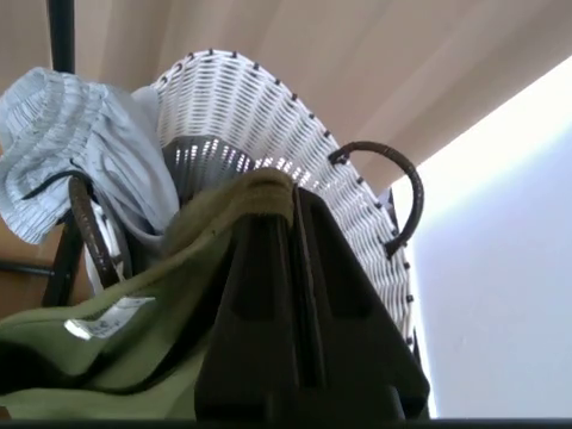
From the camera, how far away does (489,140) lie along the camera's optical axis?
2.572 feet

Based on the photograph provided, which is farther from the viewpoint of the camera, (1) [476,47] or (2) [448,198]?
(2) [448,198]

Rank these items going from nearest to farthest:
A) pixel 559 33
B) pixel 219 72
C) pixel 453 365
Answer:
1. pixel 219 72
2. pixel 559 33
3. pixel 453 365

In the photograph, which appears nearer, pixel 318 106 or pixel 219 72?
pixel 219 72

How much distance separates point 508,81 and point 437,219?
29.8 cm

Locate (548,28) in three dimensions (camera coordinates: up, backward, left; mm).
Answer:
(296, -641, -415)

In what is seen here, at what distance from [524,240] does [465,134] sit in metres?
0.246

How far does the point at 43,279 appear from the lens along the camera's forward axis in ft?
2.088

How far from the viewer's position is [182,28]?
0.672 metres

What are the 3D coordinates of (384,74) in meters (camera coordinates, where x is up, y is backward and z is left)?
(0.262, -0.743, -0.184)

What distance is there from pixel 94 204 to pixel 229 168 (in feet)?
1.156

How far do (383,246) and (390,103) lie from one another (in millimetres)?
434

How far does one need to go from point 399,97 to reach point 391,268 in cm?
45.6

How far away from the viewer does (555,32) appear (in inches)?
25.33

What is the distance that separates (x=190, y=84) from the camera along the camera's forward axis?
1.617ft

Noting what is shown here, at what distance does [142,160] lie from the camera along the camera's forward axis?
0.309 metres

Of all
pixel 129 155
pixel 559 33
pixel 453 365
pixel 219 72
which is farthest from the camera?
pixel 453 365

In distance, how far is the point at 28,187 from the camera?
0.927 ft

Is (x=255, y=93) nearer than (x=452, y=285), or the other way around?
(x=255, y=93)

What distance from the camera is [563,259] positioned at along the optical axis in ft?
2.101

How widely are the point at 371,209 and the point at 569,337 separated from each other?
40.9cm

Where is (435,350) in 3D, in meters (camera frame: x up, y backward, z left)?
(-0.279, -0.813, -0.305)

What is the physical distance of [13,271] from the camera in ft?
2.043
